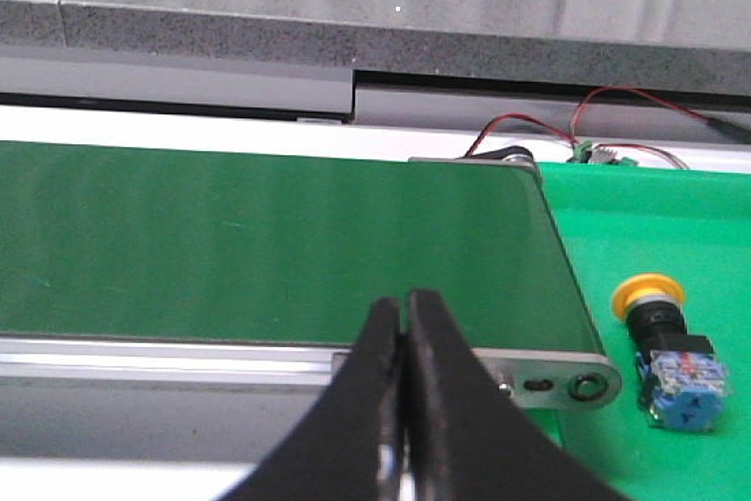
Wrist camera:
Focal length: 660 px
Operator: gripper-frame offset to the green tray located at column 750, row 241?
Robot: right 23.1 cm; down 13.4 cm; forward 29.9 cm
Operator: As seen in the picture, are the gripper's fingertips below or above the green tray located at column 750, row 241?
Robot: below
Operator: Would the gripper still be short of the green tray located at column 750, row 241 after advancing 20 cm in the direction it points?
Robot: yes
